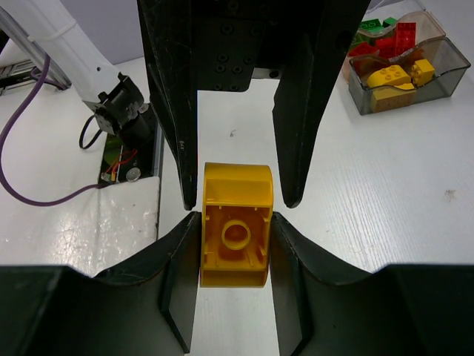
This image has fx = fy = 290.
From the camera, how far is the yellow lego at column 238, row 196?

The depth is 13.1 cm.

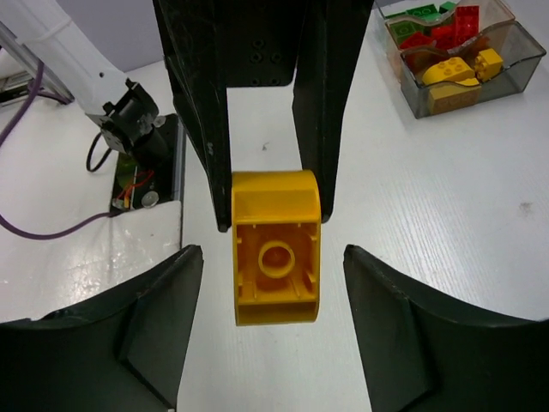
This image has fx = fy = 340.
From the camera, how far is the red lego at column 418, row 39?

The depth is 51.8 cm.

